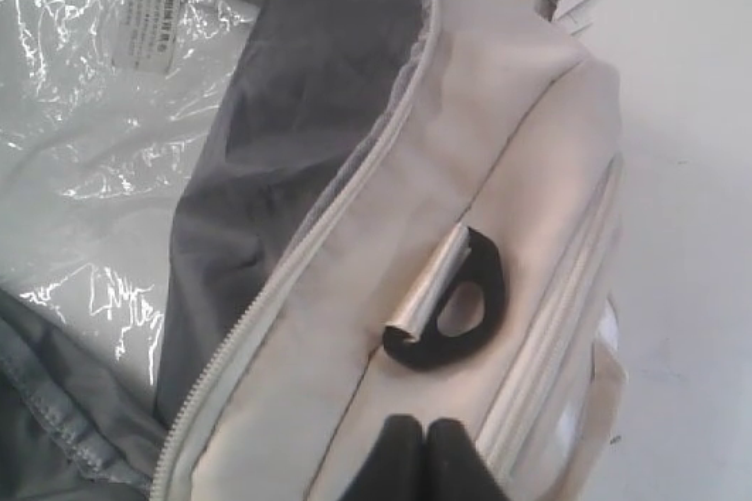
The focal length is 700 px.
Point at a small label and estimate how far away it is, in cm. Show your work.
Pixel: (145, 45)
Edges: (122, 20), (174, 30)
Apparent size = sqrt((174 - 122)**2 + (30 - 20)**2) = 53 px
Physical size ~ 2.8 cm
Distance from the camera = focal length * physical size / apparent size = 700 * 2.8 / 53 = 37.0 cm
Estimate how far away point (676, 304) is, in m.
0.41
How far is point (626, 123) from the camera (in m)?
0.46
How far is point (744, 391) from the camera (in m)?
0.39
